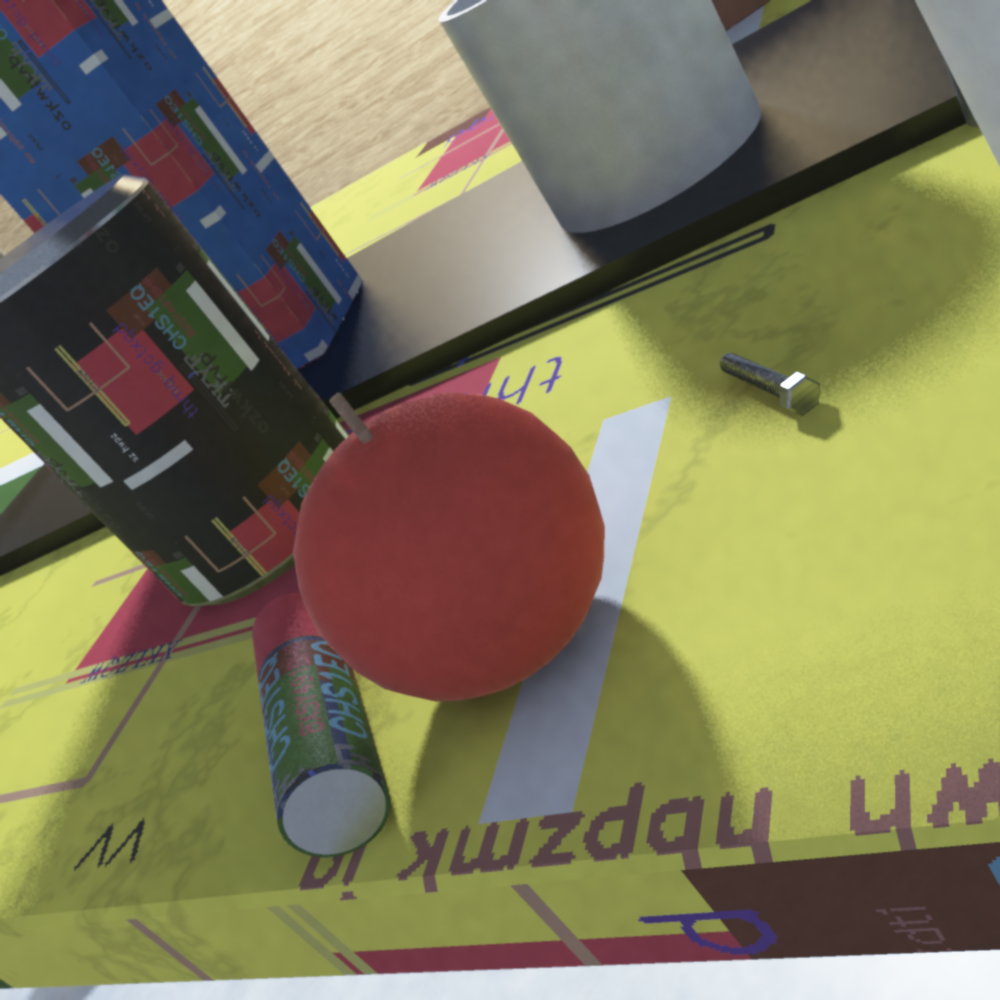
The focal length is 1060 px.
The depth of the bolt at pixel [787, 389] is 22.4 centimeters.
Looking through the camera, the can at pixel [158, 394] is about 28.0 centimeters away.
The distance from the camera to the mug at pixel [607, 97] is 32.8 centimeters.
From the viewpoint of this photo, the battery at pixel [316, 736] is 20.0 centimeters away.
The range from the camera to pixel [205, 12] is 248.9 centimeters.
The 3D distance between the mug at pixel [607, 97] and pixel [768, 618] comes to 20.3 centimeters.
